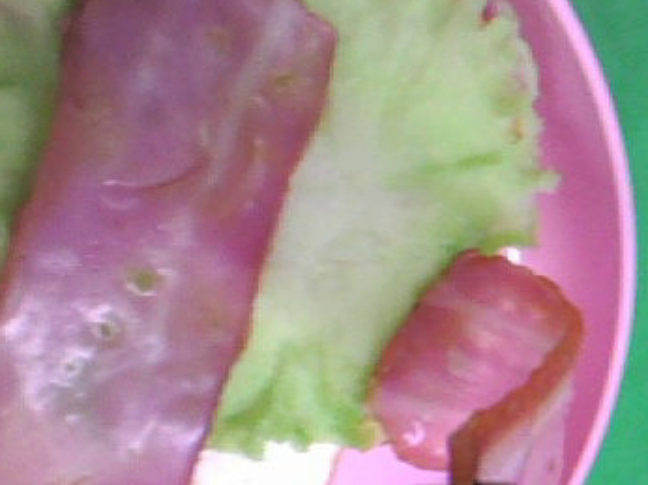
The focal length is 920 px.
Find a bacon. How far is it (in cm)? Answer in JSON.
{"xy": [197, 64], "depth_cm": 16.3}
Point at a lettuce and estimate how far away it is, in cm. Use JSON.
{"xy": [422, 171], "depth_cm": 19.0}
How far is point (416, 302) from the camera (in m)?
0.198
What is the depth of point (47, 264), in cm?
16.1
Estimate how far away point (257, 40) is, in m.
0.166
